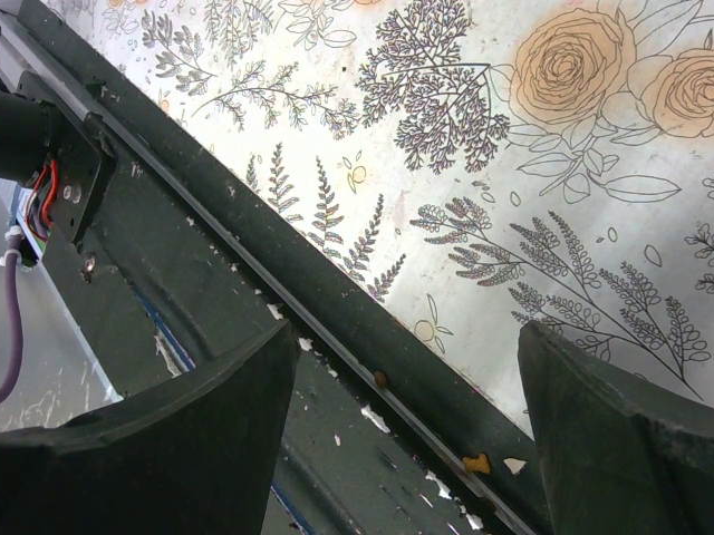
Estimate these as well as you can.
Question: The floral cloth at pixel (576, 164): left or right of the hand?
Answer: right

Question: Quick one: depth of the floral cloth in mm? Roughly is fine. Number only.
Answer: 155

